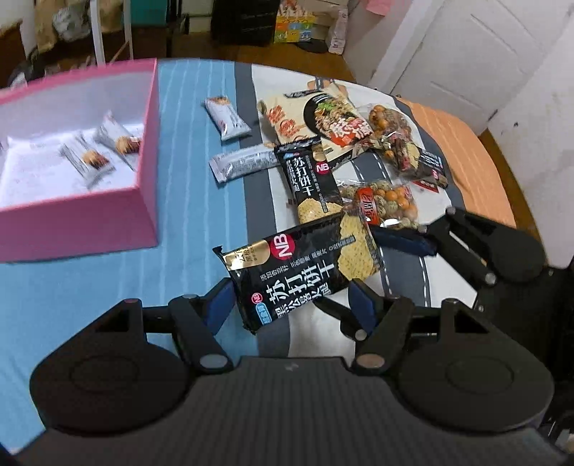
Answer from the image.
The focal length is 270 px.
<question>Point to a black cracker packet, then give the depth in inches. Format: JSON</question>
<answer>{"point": [297, 272], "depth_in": 6.8}</answer>
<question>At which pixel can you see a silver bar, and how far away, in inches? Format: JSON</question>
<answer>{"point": [243, 164], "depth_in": 12.5}</answer>
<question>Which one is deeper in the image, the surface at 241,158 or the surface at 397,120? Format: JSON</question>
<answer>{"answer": "surface at 397,120"}</answer>
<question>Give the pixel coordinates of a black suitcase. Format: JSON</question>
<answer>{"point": null}</answer>
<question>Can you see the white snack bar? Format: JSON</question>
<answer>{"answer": true}</answer>
